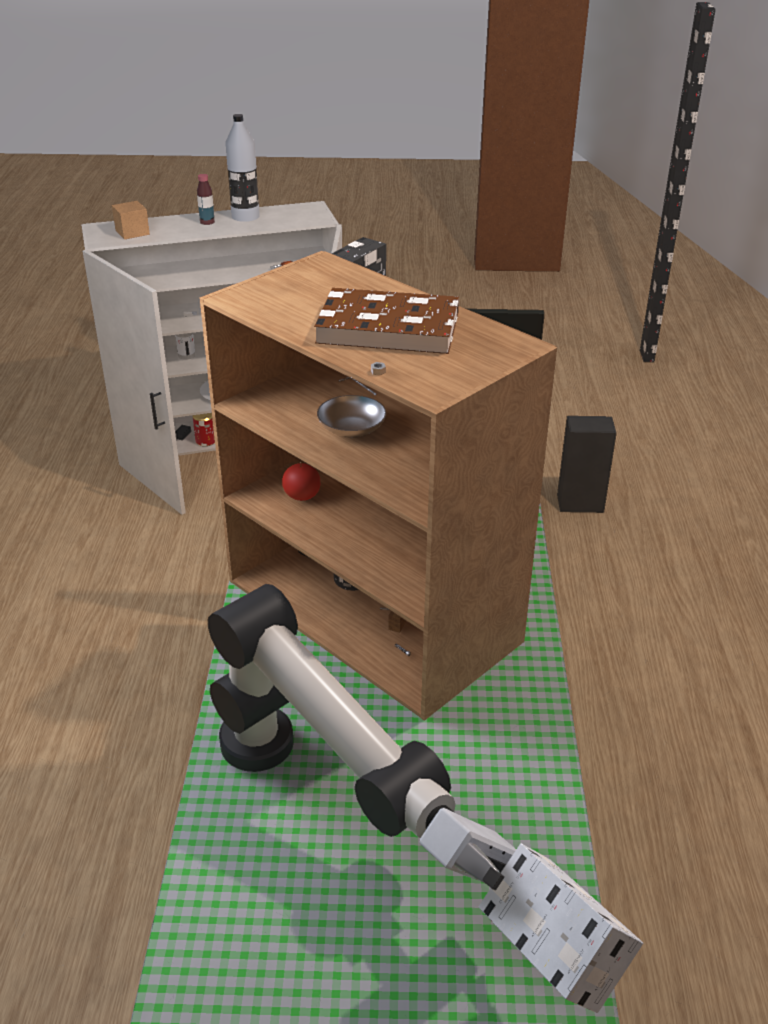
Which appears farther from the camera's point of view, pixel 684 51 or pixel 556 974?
pixel 684 51

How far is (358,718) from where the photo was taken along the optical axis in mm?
1481

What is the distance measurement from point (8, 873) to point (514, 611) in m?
1.296

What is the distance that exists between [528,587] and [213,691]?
0.572 meters

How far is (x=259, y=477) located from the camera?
1996mm

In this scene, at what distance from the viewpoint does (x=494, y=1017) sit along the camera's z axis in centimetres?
137.9

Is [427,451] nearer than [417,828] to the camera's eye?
No

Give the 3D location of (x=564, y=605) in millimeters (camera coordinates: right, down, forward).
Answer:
(513, 266, 3041)

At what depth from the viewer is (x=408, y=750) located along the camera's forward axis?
4.825ft

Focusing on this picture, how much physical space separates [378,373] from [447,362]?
0.107 meters

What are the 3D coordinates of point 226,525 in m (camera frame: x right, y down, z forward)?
(-0.292, 0.025, 1.986)

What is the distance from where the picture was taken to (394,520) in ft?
6.220

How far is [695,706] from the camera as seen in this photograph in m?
2.731

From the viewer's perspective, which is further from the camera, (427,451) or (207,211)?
(207,211)

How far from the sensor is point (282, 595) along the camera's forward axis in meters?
1.562

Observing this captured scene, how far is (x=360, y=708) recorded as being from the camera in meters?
1.499

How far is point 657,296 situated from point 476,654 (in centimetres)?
259.5
